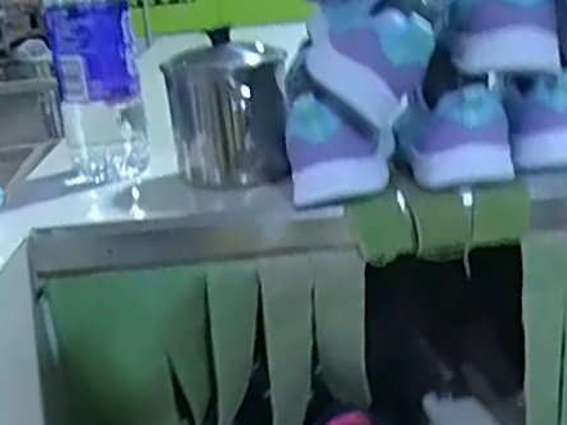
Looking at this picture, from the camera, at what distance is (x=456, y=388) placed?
2.097ft

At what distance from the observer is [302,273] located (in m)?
0.497

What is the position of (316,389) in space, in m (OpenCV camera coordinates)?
(0.025, 0.133, 0.566)

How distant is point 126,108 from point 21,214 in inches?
4.71

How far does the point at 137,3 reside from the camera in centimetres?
174.0

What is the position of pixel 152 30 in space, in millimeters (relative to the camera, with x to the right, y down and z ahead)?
(-312, -435, 1800)

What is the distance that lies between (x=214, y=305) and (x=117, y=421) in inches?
4.72

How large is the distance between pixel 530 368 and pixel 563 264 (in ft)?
0.258

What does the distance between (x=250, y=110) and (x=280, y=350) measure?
0.166 metres

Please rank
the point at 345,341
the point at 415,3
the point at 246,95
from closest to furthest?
the point at 415,3, the point at 246,95, the point at 345,341

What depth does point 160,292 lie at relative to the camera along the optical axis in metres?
0.497

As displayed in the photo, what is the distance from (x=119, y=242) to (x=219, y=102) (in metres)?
0.124

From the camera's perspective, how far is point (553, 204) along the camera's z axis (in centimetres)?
49.0

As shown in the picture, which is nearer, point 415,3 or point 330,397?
point 415,3

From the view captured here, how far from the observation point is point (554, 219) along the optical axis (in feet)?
1.609

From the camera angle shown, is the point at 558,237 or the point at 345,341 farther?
the point at 345,341

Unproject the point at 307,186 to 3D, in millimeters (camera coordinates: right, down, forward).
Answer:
(15, -17, 476)

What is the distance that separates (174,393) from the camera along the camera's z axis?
21.66 inches

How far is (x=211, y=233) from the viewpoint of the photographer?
53.1 centimetres

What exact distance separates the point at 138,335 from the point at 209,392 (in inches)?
3.32

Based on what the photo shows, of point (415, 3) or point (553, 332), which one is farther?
point (553, 332)

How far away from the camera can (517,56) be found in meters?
0.441

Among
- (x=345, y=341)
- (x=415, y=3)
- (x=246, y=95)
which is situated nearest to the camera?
(x=415, y=3)
